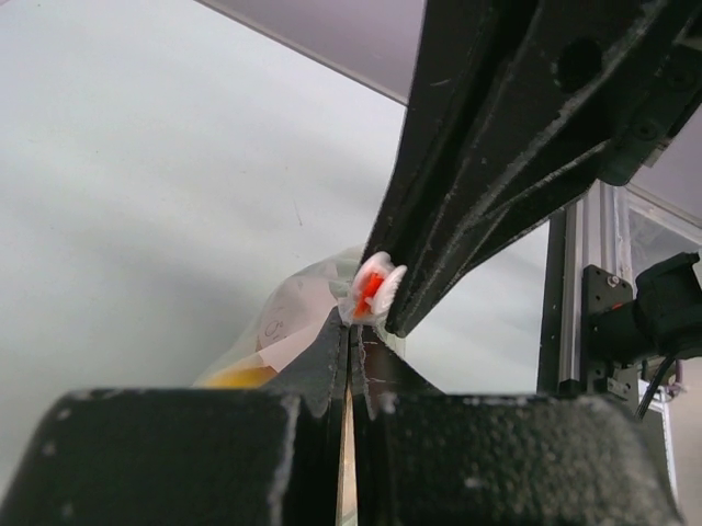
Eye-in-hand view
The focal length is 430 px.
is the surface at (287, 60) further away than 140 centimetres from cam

No

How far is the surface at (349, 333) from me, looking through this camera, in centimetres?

Roughly 12 centimetres

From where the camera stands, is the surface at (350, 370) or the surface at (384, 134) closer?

The surface at (350, 370)

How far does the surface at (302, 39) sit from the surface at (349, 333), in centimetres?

Roughly 61 centimetres

